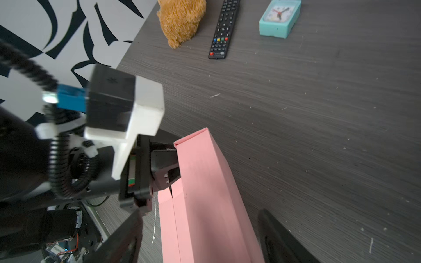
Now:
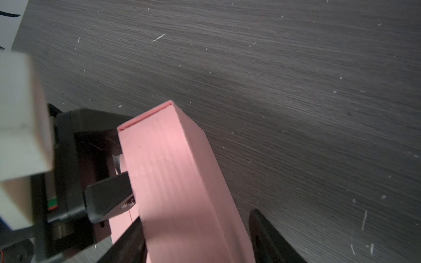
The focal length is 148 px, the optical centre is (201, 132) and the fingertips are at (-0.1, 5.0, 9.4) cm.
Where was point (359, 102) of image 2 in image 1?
[362, 158]
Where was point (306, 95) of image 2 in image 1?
[323, 148]
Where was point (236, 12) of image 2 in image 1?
[272, 86]
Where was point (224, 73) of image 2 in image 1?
[263, 125]
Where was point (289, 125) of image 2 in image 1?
[311, 167]
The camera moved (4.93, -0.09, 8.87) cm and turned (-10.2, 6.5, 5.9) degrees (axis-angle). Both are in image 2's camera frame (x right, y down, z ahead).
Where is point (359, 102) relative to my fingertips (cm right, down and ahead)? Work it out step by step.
Same point in image 1: (362, 158)
Lens distortion: small
Corrected for the turn = (362, 158) rotated by (10.2, -6.5, -5.9) degrees = (329, 116)
Disparity in x = 329 − 359 = -30 px
Pixels from centre = 329 − 201 = 128 px
Depth = (focal length × move right − pixels from centre × move ahead) / disparity = (148 × 4.93 − 128 × 8.87) / (-30) = (729.64 − 1135.36) / (-30) = -405.72 / (-30) = 13.5 cm
Right of the camera ≈ 14.6 cm
Down from the camera ≈ -2.6 cm
From the fingertips = (right, down, depth) − fingertips = (14.6, -2.6, 13.5) − (-0.1, 5.0, 9.4) = (14.7, -7.6, 4.1) cm
If I closed now, would that point be between the fingertips? no
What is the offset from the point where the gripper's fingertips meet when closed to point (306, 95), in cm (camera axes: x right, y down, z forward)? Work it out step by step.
Same point in image 1: (323, 148)
Lens distortion: small, but non-square pixels can throw off triangulation
Depth by eye ≈ 15.5 cm
Right of the camera ≈ 11.1 cm
Down from the camera ≈ -3.7 cm
From the fingertips = (right, down, depth) − fingertips = (11.1, -3.7, 15.5) − (-0.1, 5.0, 9.4) = (11.2, -8.7, 6.1) cm
If I closed now, would that point be between the fingertips? no
